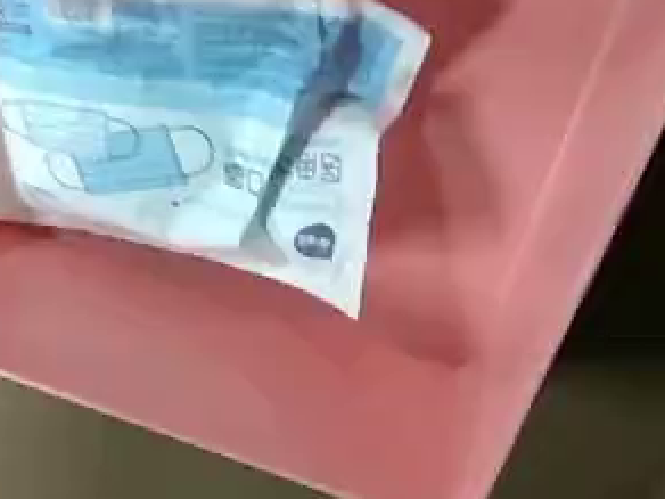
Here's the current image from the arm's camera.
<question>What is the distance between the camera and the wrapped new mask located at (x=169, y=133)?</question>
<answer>39.5cm.</answer>
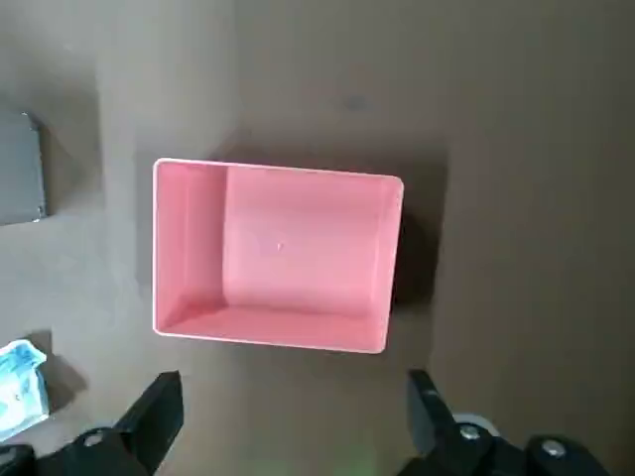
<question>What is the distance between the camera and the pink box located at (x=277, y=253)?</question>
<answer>60.4cm.</answer>
